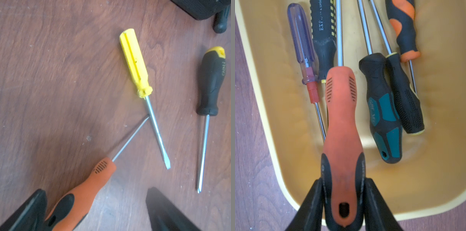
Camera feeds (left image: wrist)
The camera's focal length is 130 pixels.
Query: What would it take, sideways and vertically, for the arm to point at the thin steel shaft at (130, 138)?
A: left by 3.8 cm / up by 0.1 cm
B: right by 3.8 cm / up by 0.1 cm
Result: B
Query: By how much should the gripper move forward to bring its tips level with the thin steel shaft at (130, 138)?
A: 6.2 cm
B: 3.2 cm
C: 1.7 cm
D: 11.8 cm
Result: A
